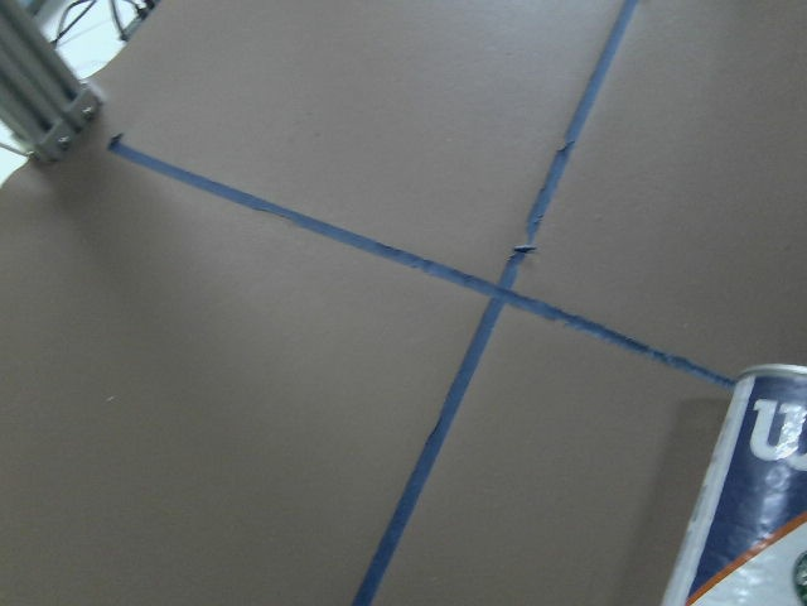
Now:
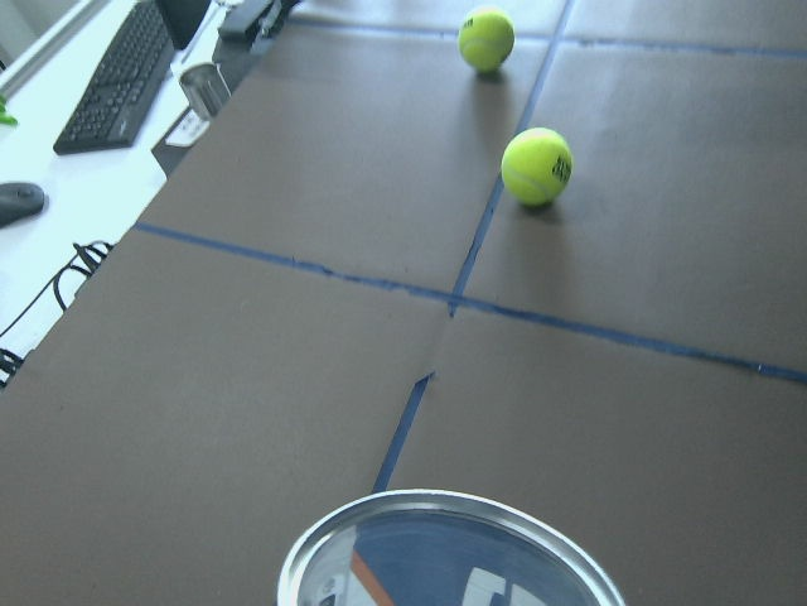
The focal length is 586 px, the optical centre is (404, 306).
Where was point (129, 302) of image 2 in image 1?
out of view
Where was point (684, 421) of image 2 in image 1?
out of view
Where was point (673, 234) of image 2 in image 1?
out of view
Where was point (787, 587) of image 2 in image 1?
out of view
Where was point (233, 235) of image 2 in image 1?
out of view
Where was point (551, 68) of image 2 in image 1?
out of view
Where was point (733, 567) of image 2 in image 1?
out of view
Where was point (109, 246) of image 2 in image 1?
out of view
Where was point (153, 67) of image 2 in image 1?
out of view
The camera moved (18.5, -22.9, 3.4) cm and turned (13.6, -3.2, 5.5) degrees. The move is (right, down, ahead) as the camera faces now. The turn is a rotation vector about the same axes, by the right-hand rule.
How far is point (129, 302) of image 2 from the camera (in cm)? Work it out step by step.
In image 1: out of view, so can't triangulate
Depth: about 61.4 cm
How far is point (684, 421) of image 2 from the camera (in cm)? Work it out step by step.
In image 1: out of view, so can't triangulate
Depth: about 44.2 cm
